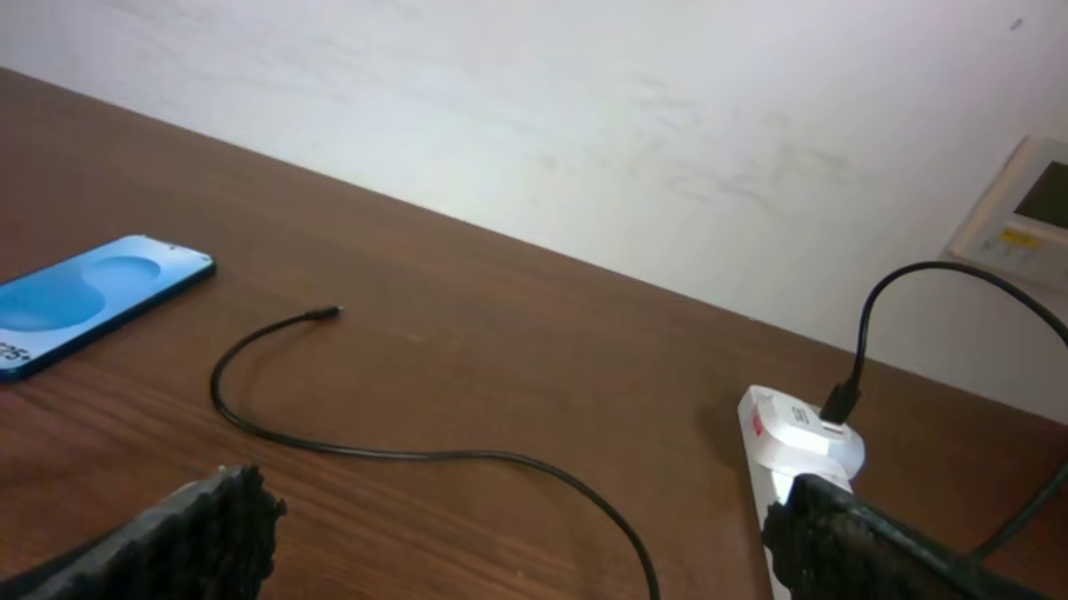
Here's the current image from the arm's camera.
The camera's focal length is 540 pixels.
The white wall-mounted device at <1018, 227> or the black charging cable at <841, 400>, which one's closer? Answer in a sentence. It's the black charging cable.
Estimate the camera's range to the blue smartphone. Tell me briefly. 324mm, roughly.
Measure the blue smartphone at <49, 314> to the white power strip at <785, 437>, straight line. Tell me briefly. Best guess: 462mm.
